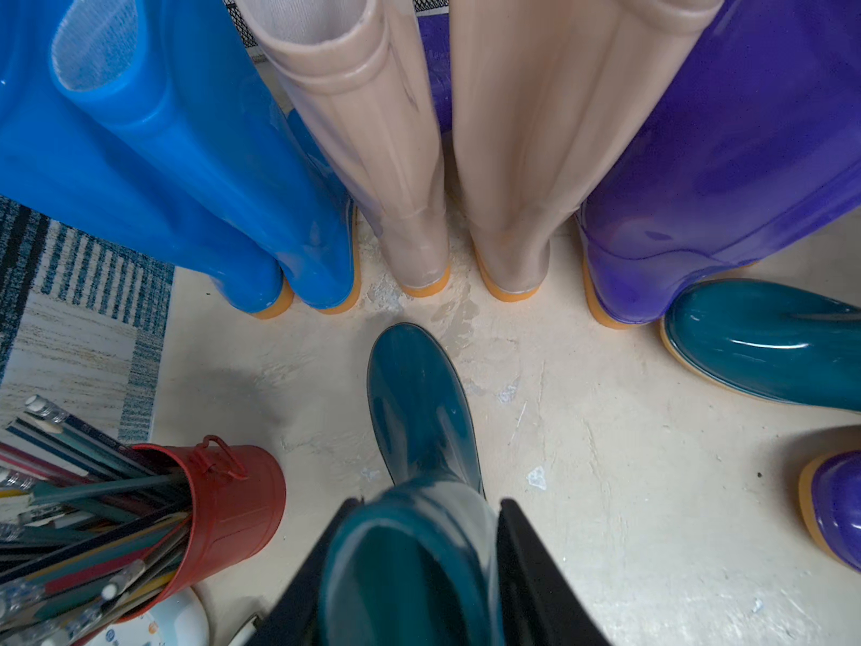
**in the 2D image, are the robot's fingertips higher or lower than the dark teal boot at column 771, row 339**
lower

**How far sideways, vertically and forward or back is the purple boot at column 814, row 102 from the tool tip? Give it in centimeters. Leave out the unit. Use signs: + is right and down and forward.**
(12.9, -9.3, 7.6)

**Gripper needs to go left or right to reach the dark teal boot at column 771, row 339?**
right

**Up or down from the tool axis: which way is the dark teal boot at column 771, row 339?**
down

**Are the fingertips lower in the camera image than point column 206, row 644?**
no

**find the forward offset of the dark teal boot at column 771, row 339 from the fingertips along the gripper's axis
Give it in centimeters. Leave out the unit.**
17.4

